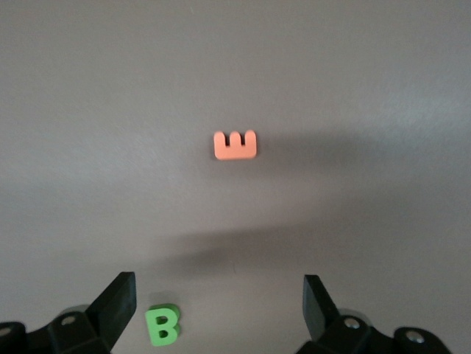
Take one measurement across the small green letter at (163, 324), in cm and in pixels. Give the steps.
True size ~ 2.4 cm
Endpoints: (147, 327), (177, 322)
Size in pixels = sqrt((177 - 147)**2 + (327 - 322)**2) = 30 px
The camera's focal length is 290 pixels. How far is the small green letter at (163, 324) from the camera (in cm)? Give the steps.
Depth = focal length * true size / size in pixels = 290 * 2.4 / 30 = 23.2 cm
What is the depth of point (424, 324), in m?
0.237
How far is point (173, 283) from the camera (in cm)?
23.3
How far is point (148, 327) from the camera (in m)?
0.236
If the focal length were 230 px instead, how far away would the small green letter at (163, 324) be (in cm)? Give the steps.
Depth = focal length * true size / size in pixels = 230 * 2.4 / 30 = 18.4 cm
